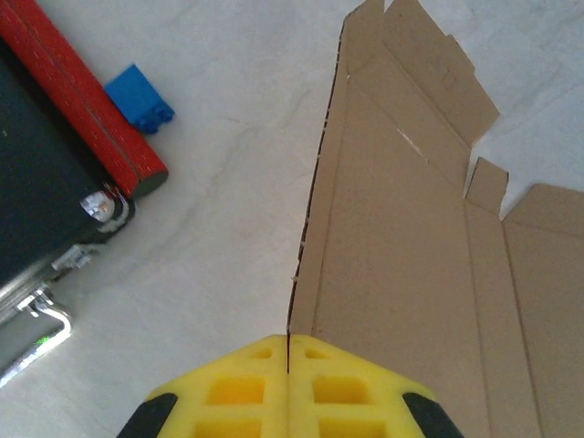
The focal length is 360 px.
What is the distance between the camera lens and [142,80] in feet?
0.92

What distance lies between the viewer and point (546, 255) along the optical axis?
0.28 meters

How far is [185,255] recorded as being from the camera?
30.5 cm

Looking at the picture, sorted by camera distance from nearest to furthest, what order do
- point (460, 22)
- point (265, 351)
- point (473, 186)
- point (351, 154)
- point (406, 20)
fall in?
point (265, 351) < point (351, 154) < point (406, 20) < point (473, 186) < point (460, 22)

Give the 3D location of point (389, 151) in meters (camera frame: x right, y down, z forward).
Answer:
(0.062, -0.041, 0.218)

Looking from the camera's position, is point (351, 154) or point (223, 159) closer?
point (351, 154)

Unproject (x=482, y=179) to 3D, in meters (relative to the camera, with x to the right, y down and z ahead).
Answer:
(0.159, -0.033, 0.289)

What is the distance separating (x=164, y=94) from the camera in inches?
12.29

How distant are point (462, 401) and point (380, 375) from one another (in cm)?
16.0

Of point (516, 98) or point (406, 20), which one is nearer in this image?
point (406, 20)

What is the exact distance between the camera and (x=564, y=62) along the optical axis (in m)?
0.30

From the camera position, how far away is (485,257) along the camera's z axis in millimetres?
264

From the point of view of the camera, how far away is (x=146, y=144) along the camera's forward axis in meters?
0.29

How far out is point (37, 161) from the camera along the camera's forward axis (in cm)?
24.5

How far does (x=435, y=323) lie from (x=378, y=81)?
151 mm

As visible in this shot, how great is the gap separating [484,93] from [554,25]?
10.0 cm

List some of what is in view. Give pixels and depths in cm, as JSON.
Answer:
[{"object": "small blue block", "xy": [139, 99], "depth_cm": 28.0}, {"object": "paper box", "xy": [411, 274], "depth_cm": 19.4}, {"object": "red roll", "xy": [82, 100], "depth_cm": 27.3}]

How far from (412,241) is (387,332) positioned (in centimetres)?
6.2
